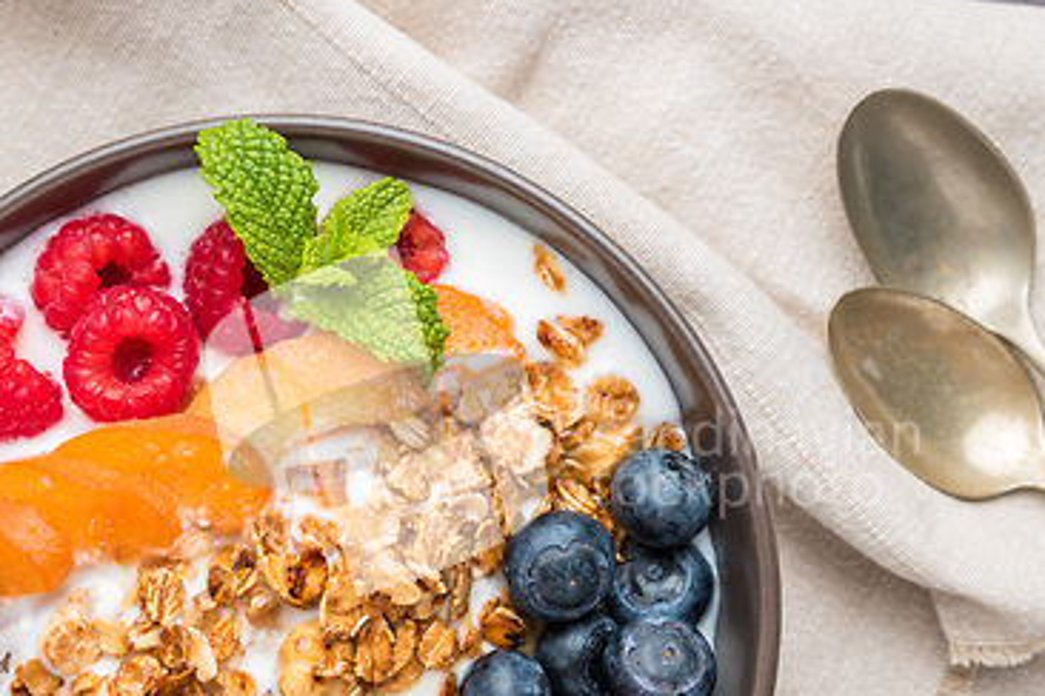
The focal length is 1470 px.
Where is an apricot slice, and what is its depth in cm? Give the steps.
Location: (306, 392)
Edges: (189, 406), (418, 377)
Size in the image = sqrt((418 - 189)^2 + (406 - 377)^2) = 231 px
Real size ≈ 3.1 cm
Distance from the camera = focal length * real size / size in the image = 1470 * 3.1 / 231 = 19.7 cm
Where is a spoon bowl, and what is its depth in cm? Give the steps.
Location: (937, 206)
Edges: (860, 104), (1017, 315)
Size in the image = sqrt((1017 - 860)^2 + (315 - 104)^2) = 263 px
Real size ≈ 4.4 cm
Distance from the camera = focal length * real size / size in the image = 1470 * 4.4 / 263 = 24.6 cm
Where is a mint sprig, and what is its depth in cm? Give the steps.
Location: (326, 255)
Edges: (207, 129), (441, 360)
Size in the image = sqrt((441 - 207)^2 + (360 - 129)^2) = 329 px
Real size ≈ 4.4 cm
Distance from the camera = focal length * real size / size in the image = 1470 * 4.4 / 329 = 19.7 cm
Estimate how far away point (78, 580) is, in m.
0.194
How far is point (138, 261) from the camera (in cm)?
20.6
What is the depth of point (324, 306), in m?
0.200
